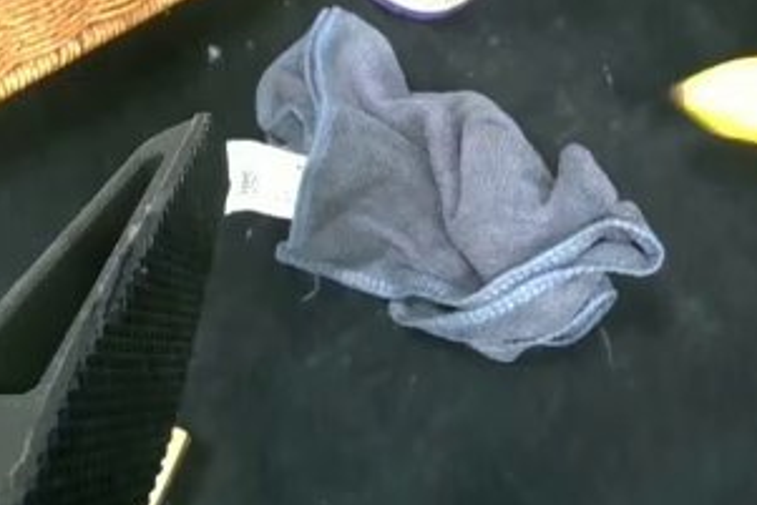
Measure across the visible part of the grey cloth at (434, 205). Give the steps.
Real size ≈ 15.5 cm
Edge pixels: (258, 104), (609, 306)
Size in the image = sqrt((609 - 258)^2 + (306 - 104)^2) = 405 px
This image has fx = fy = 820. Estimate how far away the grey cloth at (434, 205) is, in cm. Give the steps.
Depth = focal length * real size / size in the image = 820 * 15.5 / 405 = 31.4 cm
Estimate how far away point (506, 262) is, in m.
0.278
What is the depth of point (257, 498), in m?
0.272
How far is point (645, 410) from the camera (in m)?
0.315
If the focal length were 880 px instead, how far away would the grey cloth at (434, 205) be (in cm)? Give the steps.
Depth = focal length * real size / size in the image = 880 * 15.5 / 405 = 33.7 cm
